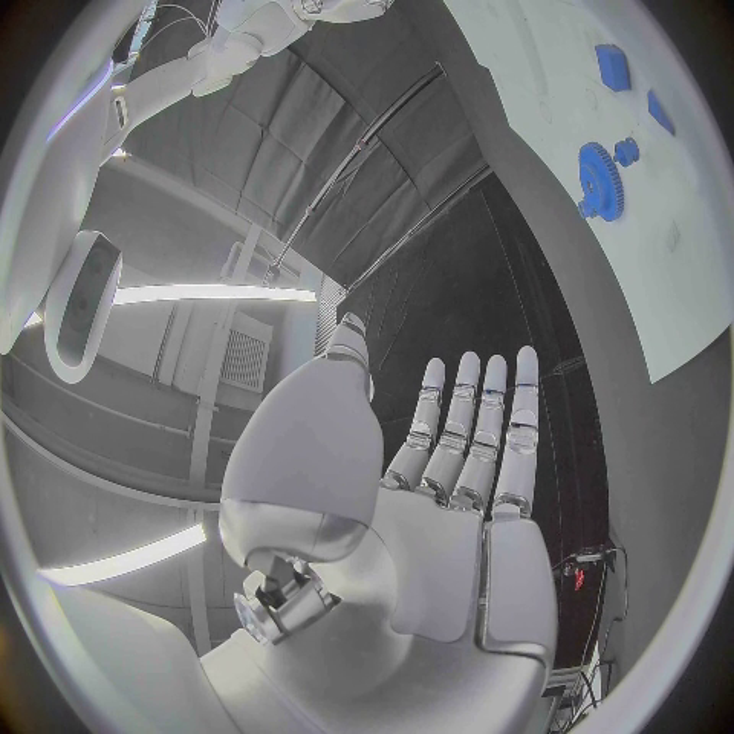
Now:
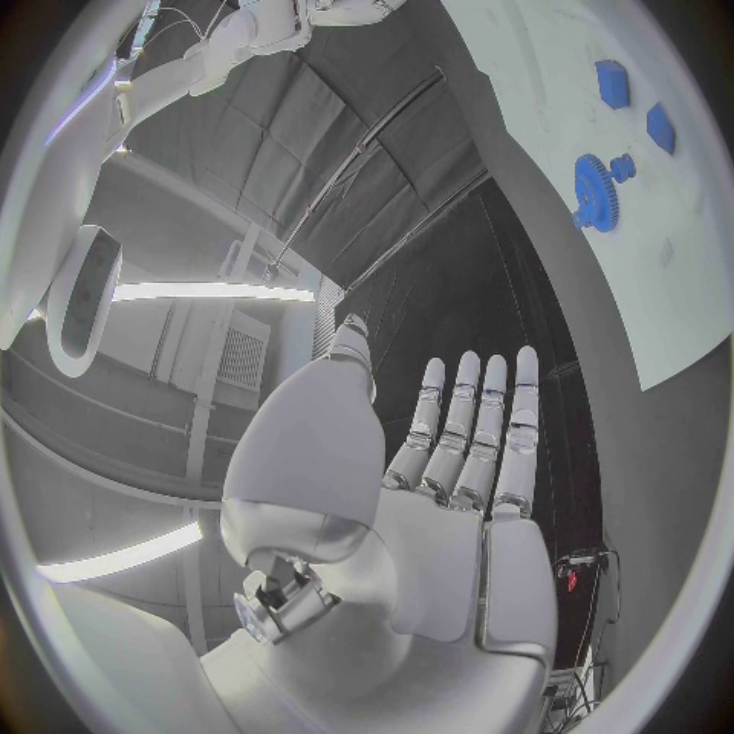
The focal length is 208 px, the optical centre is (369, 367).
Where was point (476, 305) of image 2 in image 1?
[479, 301]
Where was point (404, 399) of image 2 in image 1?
[405, 399]
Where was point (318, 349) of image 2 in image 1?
[320, 349]
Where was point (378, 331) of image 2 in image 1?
[380, 331]
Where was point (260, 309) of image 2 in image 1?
[262, 310]
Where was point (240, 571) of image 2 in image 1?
[241, 571]
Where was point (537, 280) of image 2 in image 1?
[540, 276]
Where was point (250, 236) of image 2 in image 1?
[250, 237]
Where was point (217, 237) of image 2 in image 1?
[218, 239]
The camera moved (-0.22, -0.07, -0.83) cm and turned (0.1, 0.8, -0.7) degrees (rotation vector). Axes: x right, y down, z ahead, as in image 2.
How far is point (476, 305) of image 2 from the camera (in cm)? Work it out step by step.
Same point in image 1: (479, 301)
Lens distortion: too large to triangulate
Depth ≈ 77.5 cm
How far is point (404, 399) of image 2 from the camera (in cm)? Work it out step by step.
Same point in image 1: (405, 399)
Lens distortion: small
With the camera's turn undone = (405, 399) rotated by (-0.1, -0.8, 0.7) degrees = (402, 400)
Disparity in x = 402 - 404 = -2 px, too small to triangulate
Depth ≈ 91.3 cm
